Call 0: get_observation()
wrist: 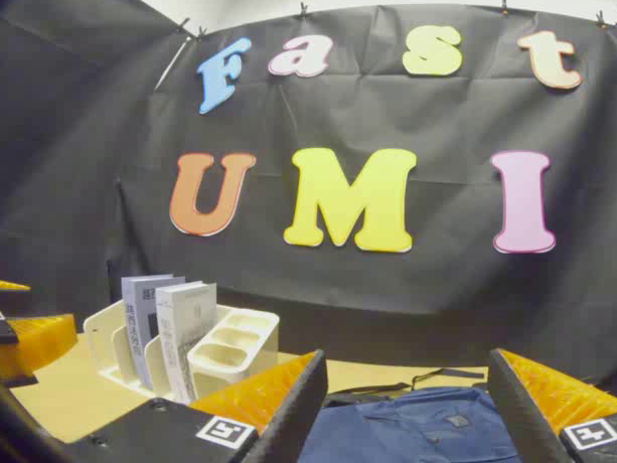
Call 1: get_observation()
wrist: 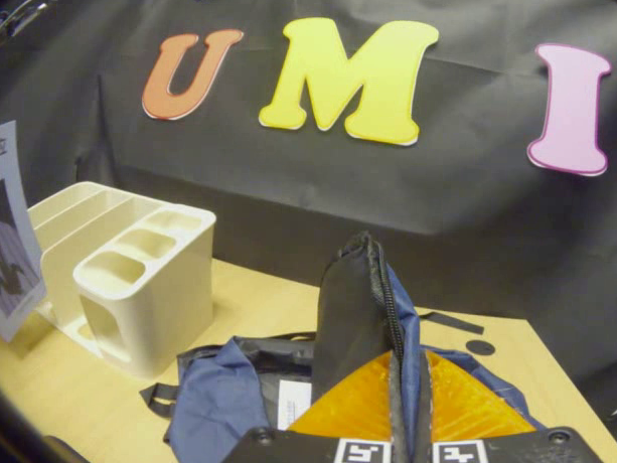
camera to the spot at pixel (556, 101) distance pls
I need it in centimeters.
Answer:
42.1
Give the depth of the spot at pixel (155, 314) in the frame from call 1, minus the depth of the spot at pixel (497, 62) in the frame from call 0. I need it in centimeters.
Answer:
-41.9
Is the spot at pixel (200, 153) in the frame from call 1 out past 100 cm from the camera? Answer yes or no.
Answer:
No
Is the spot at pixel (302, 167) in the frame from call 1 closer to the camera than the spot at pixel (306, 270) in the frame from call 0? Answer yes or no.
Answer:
Yes
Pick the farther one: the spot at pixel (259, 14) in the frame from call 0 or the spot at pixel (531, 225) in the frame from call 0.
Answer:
spot at pixel (259, 14) in the frame from call 0
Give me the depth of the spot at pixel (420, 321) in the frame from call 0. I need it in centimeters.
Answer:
74.3
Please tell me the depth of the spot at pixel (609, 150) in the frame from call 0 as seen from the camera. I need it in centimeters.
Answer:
57.7
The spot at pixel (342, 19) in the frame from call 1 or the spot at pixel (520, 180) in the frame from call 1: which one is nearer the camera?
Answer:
spot at pixel (520, 180) in the frame from call 1
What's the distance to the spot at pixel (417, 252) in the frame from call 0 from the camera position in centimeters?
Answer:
76.7
